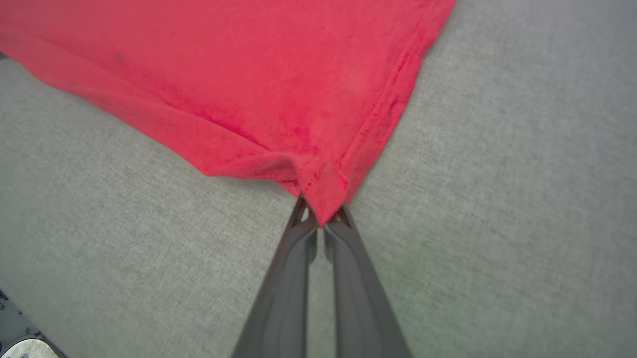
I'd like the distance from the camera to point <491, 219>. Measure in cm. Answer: 11.9cm.
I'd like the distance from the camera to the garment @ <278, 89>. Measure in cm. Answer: 13.7cm.
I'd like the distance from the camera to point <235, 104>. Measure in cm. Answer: 13.5cm.
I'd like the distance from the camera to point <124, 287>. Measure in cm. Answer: 11.6cm.
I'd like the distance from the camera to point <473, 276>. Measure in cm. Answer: 11.2cm.
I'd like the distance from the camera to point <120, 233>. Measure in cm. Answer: 12.3cm.
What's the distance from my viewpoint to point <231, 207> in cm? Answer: 12.3cm.
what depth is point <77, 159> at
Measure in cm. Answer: 13.5cm.
